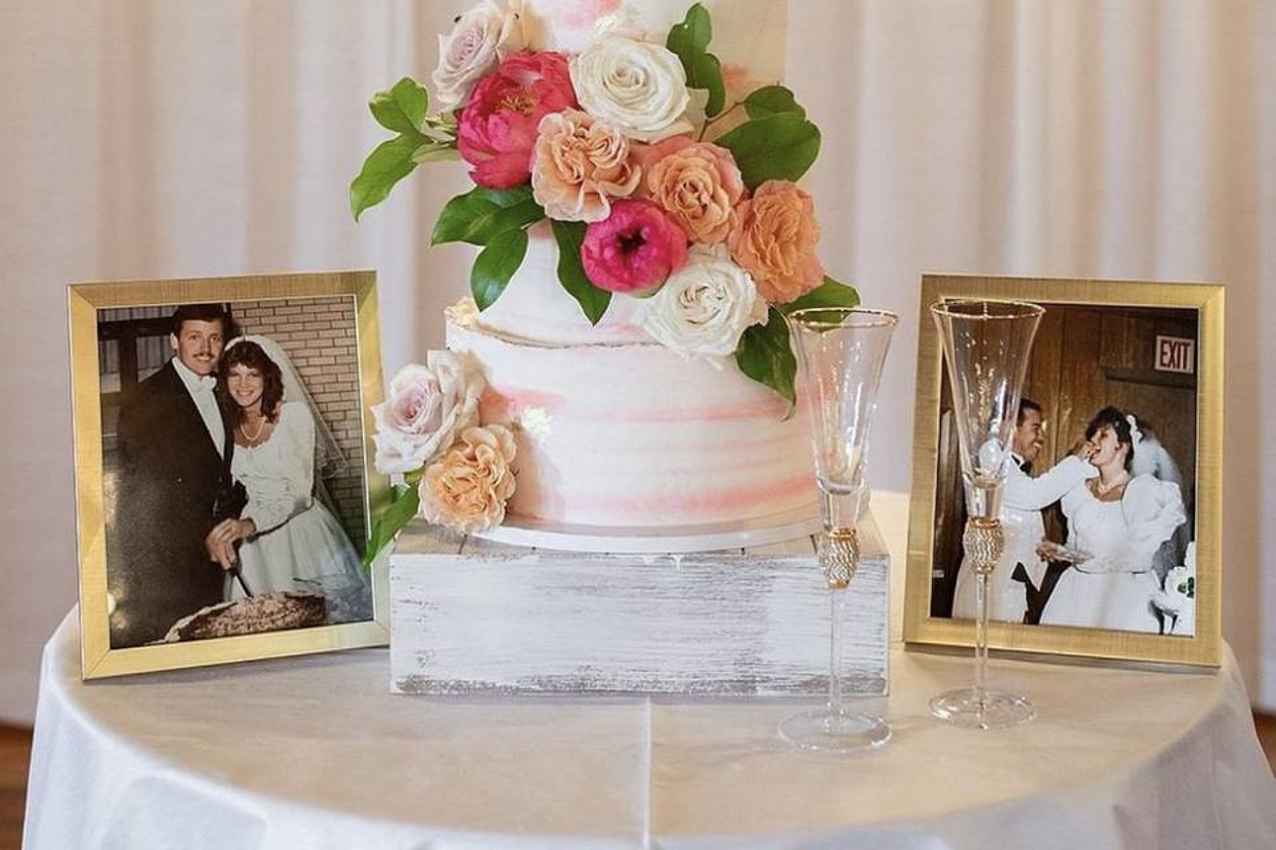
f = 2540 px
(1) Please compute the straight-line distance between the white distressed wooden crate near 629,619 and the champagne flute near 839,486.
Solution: It comes to 0.20 meters.
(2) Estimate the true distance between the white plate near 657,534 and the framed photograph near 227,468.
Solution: Around 0.31 meters.
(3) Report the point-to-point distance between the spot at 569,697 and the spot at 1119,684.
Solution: About 0.38 meters, straight-line.
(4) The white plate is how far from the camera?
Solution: The camera is 1.77 meters from the white plate.
